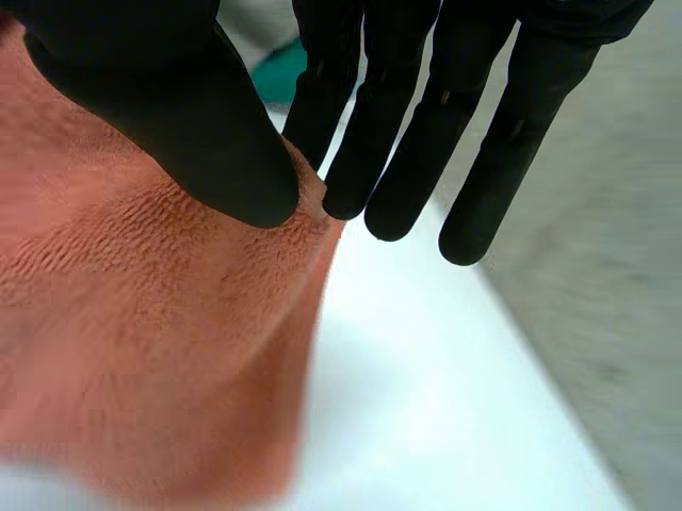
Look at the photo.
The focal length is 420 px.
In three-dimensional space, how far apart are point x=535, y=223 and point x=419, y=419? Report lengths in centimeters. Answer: Approx. 37.7cm
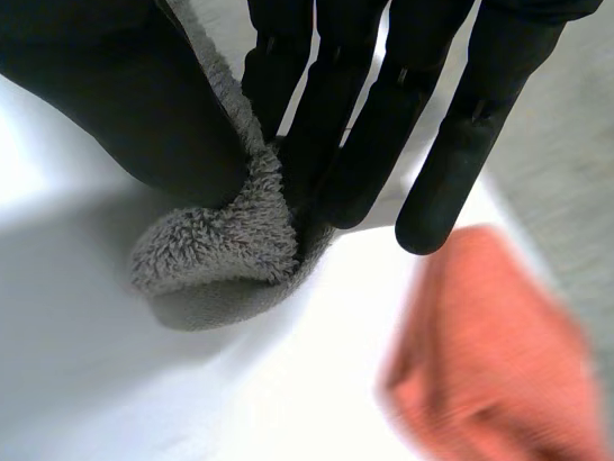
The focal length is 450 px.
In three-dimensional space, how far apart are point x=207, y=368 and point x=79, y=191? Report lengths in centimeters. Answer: Approx. 9.2cm
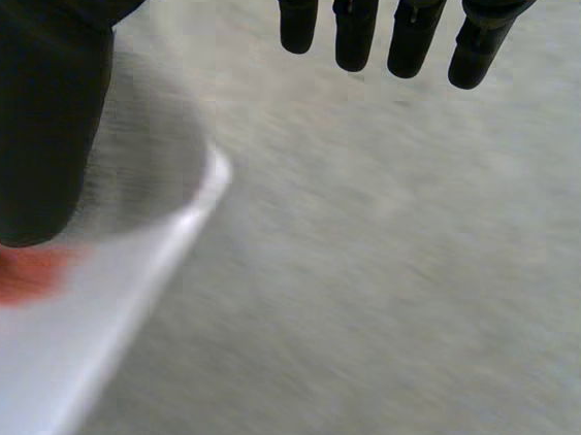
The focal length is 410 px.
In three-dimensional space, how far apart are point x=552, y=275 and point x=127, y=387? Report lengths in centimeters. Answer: Approx. 76.0cm
